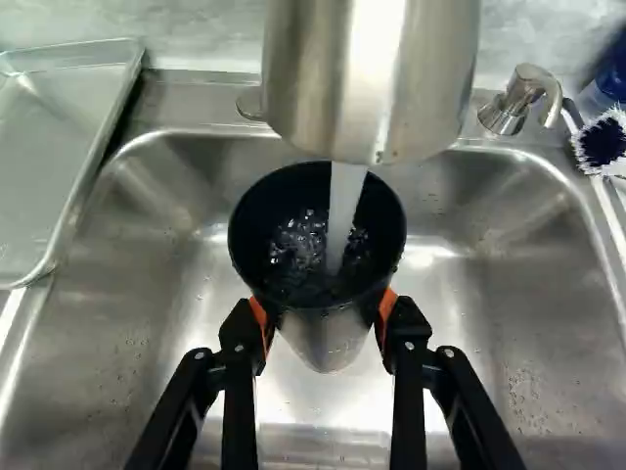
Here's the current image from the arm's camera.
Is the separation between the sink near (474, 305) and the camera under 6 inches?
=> No
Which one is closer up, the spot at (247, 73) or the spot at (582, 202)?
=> spot at (582, 202)
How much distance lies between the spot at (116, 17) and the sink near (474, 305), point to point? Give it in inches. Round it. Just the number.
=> 25
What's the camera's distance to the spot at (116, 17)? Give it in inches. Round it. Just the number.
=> 10
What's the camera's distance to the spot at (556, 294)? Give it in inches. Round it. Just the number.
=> 11
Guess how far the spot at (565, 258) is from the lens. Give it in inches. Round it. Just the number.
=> 11
